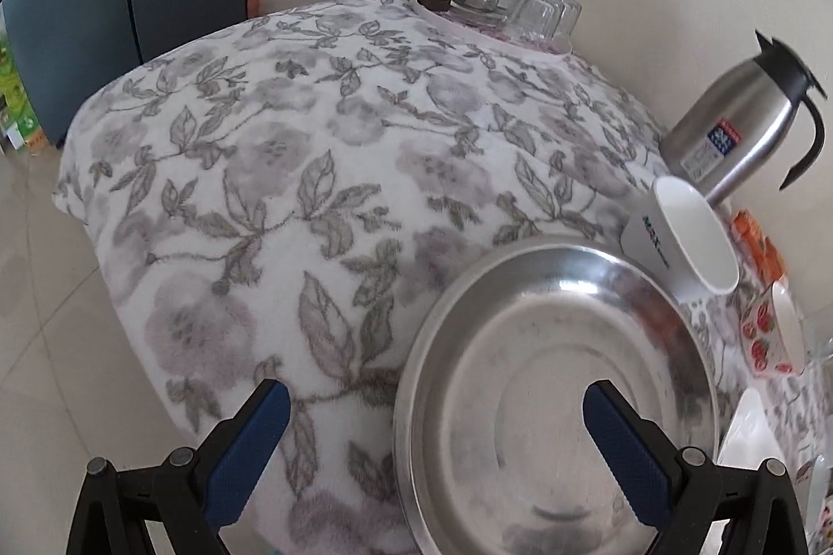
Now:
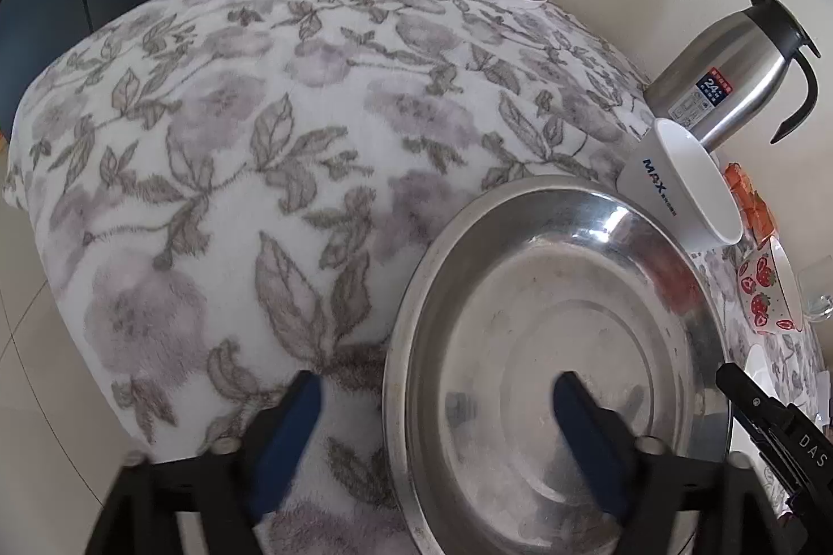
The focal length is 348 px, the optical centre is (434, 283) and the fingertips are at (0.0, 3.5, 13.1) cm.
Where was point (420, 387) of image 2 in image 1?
[426, 408]
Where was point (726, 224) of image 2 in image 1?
[719, 276]
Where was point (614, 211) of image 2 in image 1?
[611, 267]
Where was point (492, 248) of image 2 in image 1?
[497, 296]
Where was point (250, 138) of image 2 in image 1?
[297, 188]
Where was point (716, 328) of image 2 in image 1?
[706, 373]
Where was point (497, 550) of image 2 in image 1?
[481, 552]
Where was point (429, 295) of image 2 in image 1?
[438, 333]
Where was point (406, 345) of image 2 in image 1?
[415, 373]
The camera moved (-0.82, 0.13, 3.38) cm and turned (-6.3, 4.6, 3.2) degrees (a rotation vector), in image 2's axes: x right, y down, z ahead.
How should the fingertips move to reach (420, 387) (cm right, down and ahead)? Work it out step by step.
Same point in image 1: (426, 408)
Lens distortion: too large to triangulate
Depth by eye ≈ 13.4 cm
Right of the camera = (x - centre x) * depth / focal length = (420 - 434) * 13.4 / 348 = -0.5 cm
Down from the camera = (y - centre y) * depth / focal length = (387 - 283) * 13.4 / 348 = 4.0 cm
From the fingertips = (right, down, depth) - fingertips = (-0.5, 4.0, 13.4) - (0.0, 3.5, 13.1) = (-0.5, 0.5, 0.3) cm
Between the fingers? yes
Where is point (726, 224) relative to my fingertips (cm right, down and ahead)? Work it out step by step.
Same point in image 1: (719, 276)
Lens distortion: too large to triangulate
Depth by eye ≈ 20.7 cm
Right of the camera ≈ 24.0 cm
Down from the camera ≈ -4.8 cm
From the fingertips = (right, down, depth) - fingertips = (24.0, -4.8, 20.7) - (0.0, 3.5, 13.1) = (24.0, -8.3, 7.6) cm
Between the fingers? no
